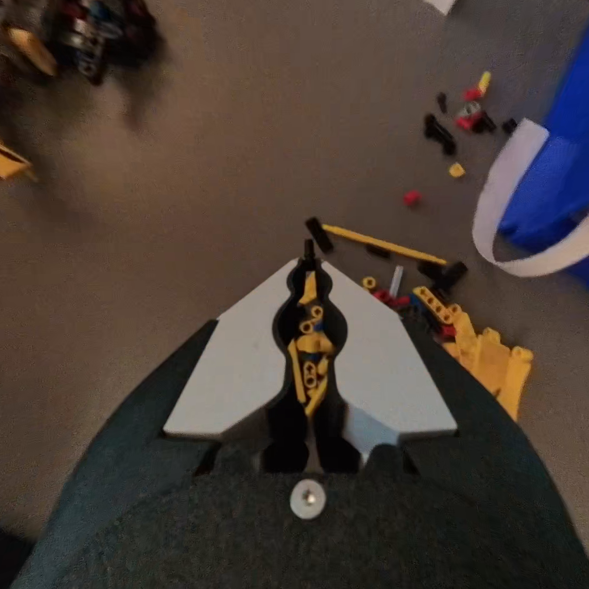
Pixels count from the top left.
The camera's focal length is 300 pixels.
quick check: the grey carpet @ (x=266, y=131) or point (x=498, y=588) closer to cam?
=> point (x=498, y=588)
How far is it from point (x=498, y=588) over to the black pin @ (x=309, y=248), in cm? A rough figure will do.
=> ~16 centimetres
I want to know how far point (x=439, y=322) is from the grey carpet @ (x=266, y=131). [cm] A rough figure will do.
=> ~17 centimetres
